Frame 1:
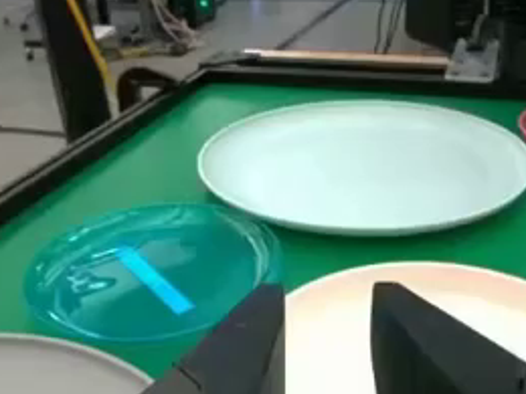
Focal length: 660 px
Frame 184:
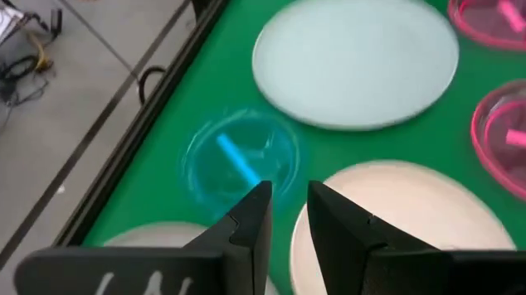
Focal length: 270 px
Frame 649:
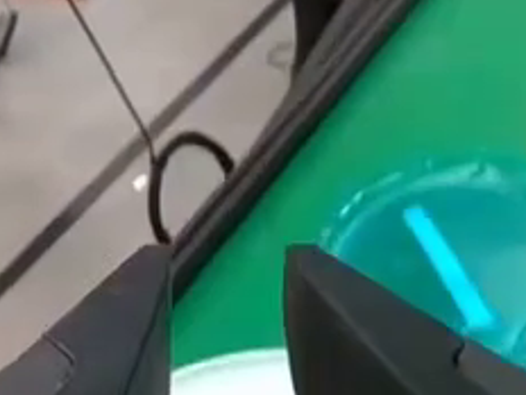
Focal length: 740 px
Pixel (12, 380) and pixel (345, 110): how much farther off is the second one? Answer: 47.5cm.
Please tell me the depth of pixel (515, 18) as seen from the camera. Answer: Around 57.1cm.
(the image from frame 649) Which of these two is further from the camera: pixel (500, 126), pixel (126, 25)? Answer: It's pixel (126, 25).
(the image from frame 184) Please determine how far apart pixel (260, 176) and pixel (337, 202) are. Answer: Somewhere around 22.9cm.
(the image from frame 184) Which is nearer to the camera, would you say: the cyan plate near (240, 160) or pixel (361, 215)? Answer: The closer one is pixel (361, 215).
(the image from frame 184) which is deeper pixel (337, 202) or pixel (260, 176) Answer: I'd go with pixel (260, 176).
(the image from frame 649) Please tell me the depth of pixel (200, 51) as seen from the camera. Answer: Estimated at 237.2cm.
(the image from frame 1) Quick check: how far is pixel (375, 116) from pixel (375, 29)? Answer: Around 426.4cm, point to point.
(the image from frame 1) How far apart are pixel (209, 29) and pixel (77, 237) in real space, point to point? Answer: approx 469.8cm
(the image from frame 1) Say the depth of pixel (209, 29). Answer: It's 495.9cm away.
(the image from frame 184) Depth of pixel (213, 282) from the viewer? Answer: It's 3.6cm away.
